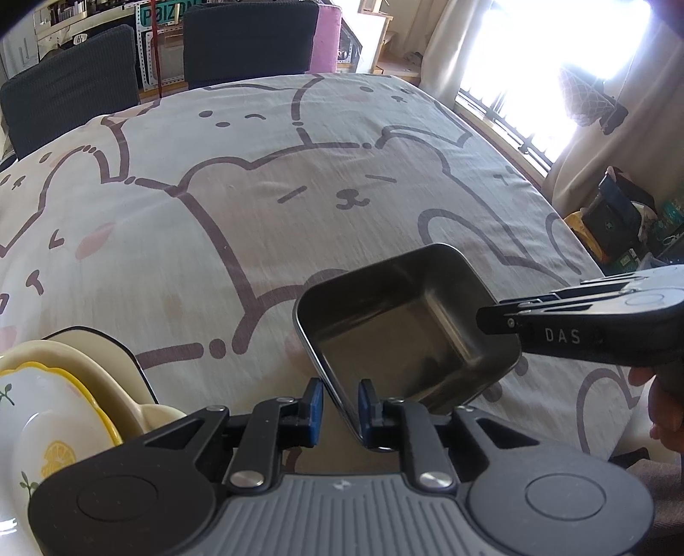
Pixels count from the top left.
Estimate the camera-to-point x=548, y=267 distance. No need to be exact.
33 cm

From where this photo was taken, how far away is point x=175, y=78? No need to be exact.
134 cm

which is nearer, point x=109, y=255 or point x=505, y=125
point x=109, y=255

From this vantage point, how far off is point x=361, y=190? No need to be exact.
32 cm

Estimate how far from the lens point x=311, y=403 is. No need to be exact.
11 cm

